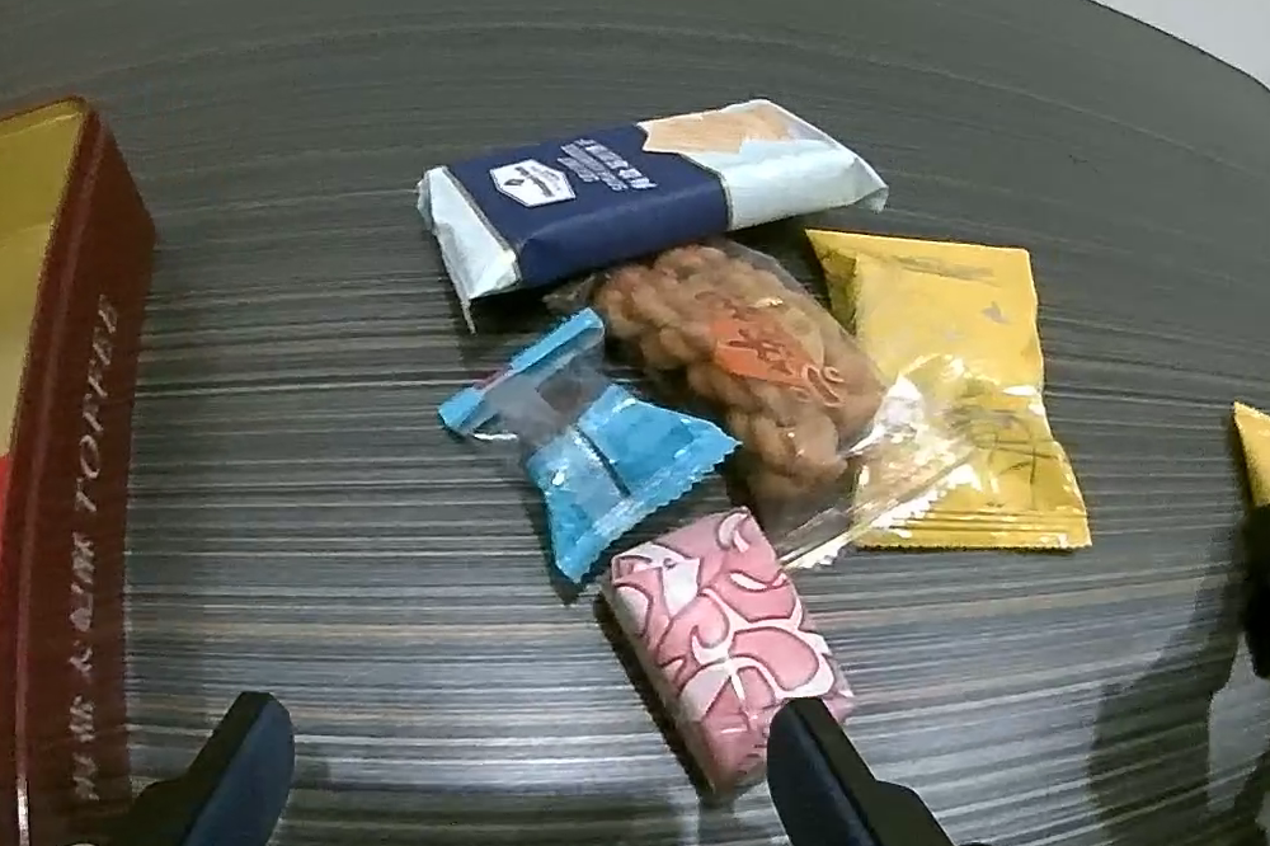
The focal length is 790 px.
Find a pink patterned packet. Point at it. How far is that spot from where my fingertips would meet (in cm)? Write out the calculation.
Where the fingertips would meet: at (524, 700), depth ≈ 13.1 cm
Pink patterned packet: at (721, 640), depth ≈ 14.0 cm
Forward = object depth − fingertip depth = 14.0 − 13.1 = 0.9 cm
Right of the fingertips ≈ 3.6 cm
Down from the fingertips ≈ -0.8 cm
Straight-line distance = √(forward² + right² + down²) = √(0.9² + 3.6² + (-0.8)²) = 3.8 cm
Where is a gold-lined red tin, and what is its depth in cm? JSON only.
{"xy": [86, 450], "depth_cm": 15.7}
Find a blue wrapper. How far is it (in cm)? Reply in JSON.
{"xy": [601, 450], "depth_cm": 15.8}
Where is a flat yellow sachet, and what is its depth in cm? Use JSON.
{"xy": [956, 386], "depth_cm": 17.5}
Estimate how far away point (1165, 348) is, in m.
0.209
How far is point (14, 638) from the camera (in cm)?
11.6
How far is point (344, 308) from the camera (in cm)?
20.3
